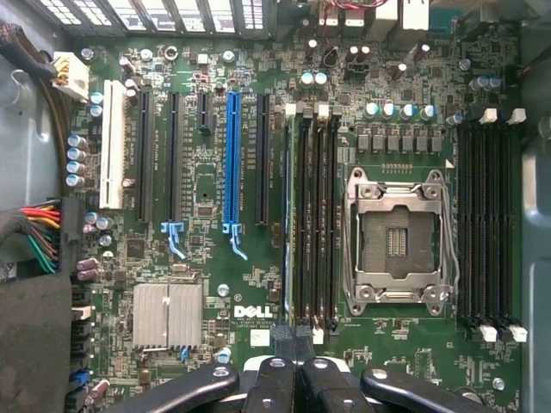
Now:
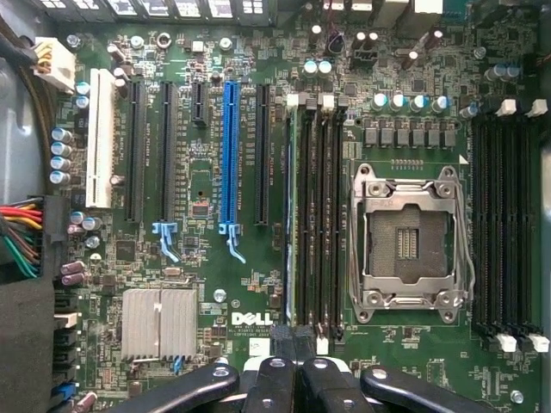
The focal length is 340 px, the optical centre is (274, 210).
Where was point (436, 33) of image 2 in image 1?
[423, 46]
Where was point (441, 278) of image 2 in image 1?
[428, 274]
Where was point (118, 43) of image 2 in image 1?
[128, 56]
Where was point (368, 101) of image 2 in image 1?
[360, 110]
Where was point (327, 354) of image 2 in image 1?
[323, 344]
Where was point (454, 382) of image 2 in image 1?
[440, 370]
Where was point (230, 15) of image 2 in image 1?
[232, 29]
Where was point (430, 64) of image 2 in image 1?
[418, 75]
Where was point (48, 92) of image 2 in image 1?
[65, 102]
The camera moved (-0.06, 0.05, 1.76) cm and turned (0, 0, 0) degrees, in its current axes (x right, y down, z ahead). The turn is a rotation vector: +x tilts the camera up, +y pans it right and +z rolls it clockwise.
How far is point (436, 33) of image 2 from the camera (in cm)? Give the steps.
Same point in image 1: (423, 46)
Lens distortion: small
Without the rotation = (423, 46) rotated by (0, 0, 0) degrees = (423, 46)
Shift in x = 423 - 436 = -13 px
Pixels from centre = 423 - 274 = 149 px
Depth = (focal length * move right - pixels from centre * move ahead) / shift = (340 * (-0.06) - 149 * 1.76) / (-13) = (-20.4 - 262.24) / (-13) = -282.64 / (-13) = 21.7 cm
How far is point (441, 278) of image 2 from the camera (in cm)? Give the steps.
Same point in image 1: (428, 274)
Lens distortion: small
Without the rotation = (428, 274) rotated by (0, 0, 0) degrees = (428, 274)
Shift in x = 428 - 441 = -13 px
Pixels from centre = 428 - 274 = 154 px
Depth = (focal length * move right - pixels from centre * move ahead) / shift = (340 * (-0.06) - 154 * 1.76) / (-13) = (-20.4 - 271.04) / (-13) = -291.44 / (-13) = 22.4 cm
